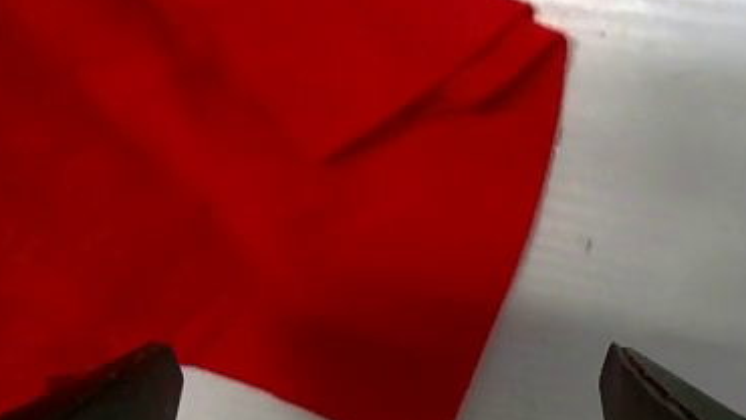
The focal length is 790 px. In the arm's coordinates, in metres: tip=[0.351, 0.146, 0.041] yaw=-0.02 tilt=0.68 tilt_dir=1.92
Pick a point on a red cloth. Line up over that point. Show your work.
Red cloth: at (79, 85)
Going straight down, the gripper lands at: (428, 323)
Offset right in the picture: about -0.063 m
Offset up in the picture: about 0.051 m
Picture right, in the arm's axes = (cos(yaw), sin(yaw)) = (cos(-0.02), sin(-0.02)) = (1.000, -0.020)
Picture up, in the arm's axes = (-sin(yaw), cos(yaw)) = (0.020, 1.000)
Move = offset right * picture right + offset up * picture up = -0.063 * (1.000, -0.020) + 0.051 * (0.020, 1.000) = (-0.062, 0.052) m
Goal = tip + move = (0.351, 0.146) + (-0.062, 0.052) = (0.289, 0.198) m
Distance to move = sqrt((-0.062)^2 + 0.052^2) = 0.081 m
Lined up before moving (within 0.02 m)? 0.081 >= 0.02, so no
